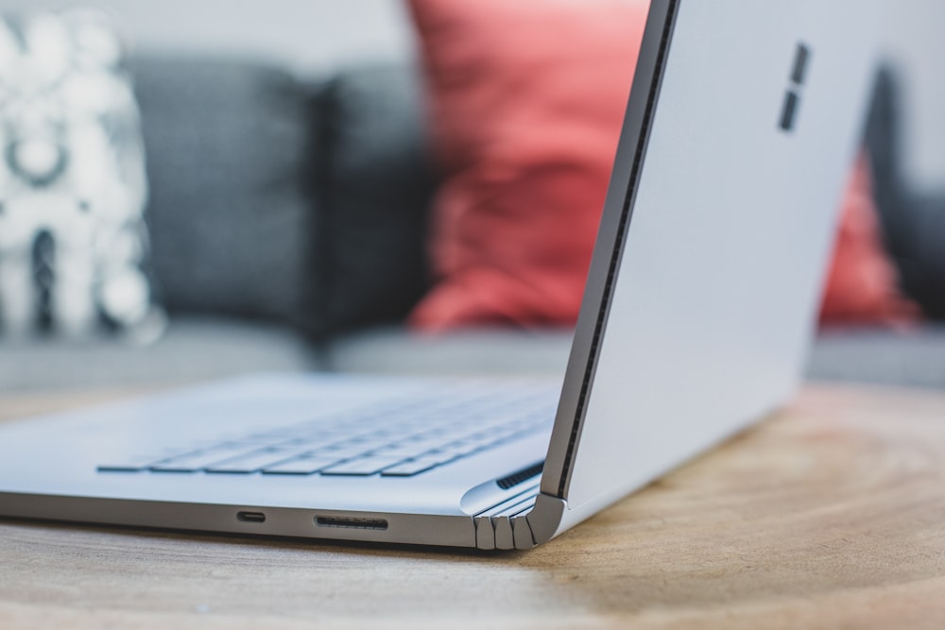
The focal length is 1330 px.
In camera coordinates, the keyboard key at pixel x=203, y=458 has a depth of 0.46 m.
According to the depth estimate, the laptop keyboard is 0.48 m from the camera.
